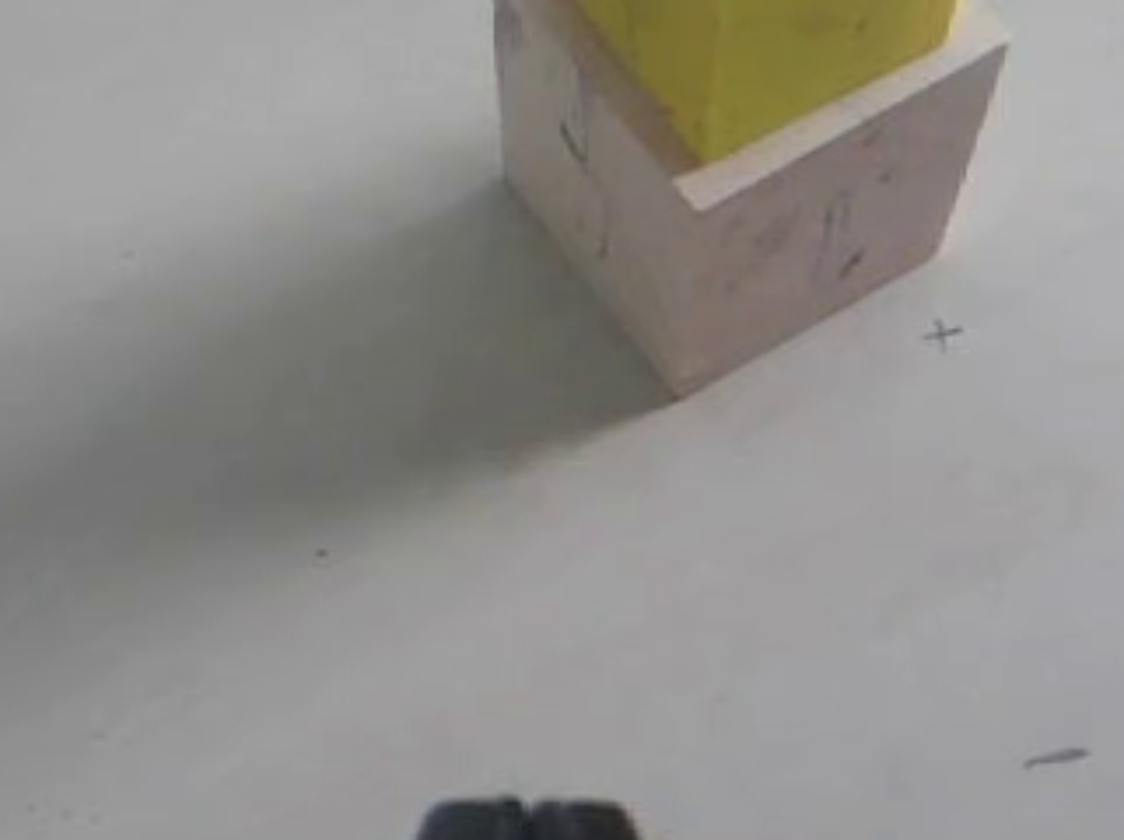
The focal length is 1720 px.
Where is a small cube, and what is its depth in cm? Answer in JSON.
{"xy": [730, 253], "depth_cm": 36.1}
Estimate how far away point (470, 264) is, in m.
0.430
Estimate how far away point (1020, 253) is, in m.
0.425
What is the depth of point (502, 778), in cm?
36.8
